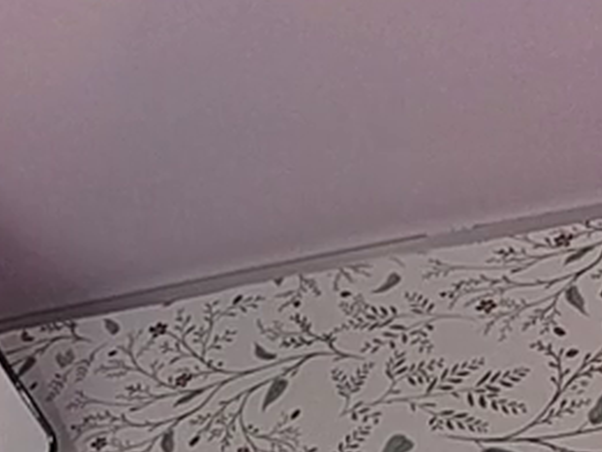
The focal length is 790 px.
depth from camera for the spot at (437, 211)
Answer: 685 mm
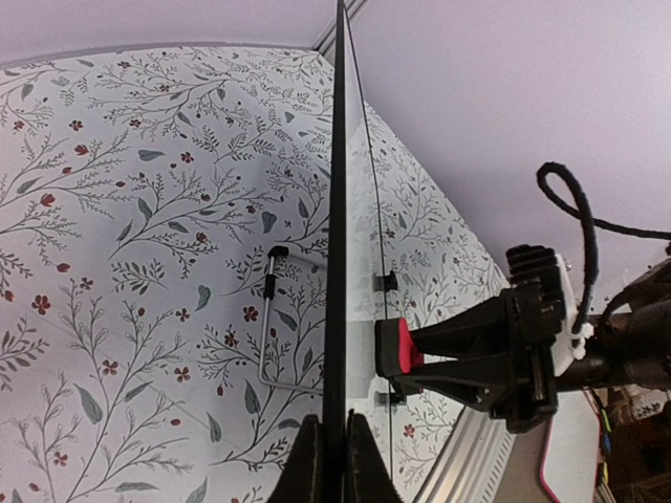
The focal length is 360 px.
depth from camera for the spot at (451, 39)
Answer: 637 mm
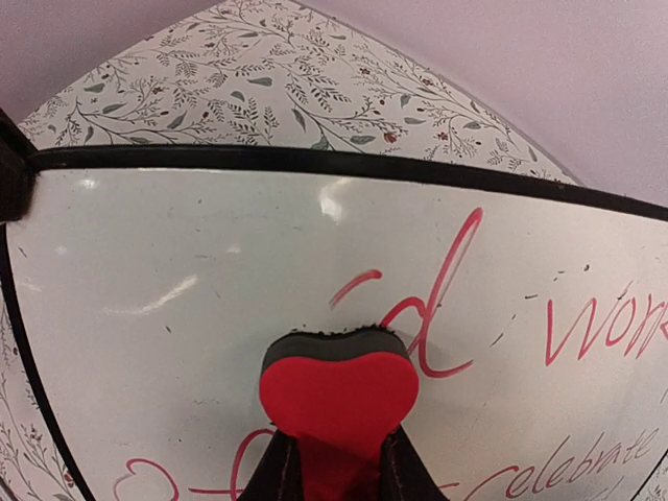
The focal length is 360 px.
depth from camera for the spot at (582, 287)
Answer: 101 mm
